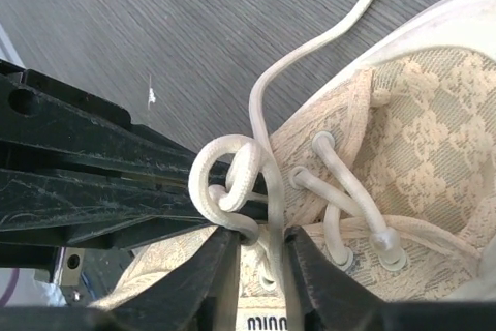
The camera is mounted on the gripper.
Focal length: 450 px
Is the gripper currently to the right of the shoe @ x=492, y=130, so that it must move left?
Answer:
No.
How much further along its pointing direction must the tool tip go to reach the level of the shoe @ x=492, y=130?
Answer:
Around 0.8 cm forward.
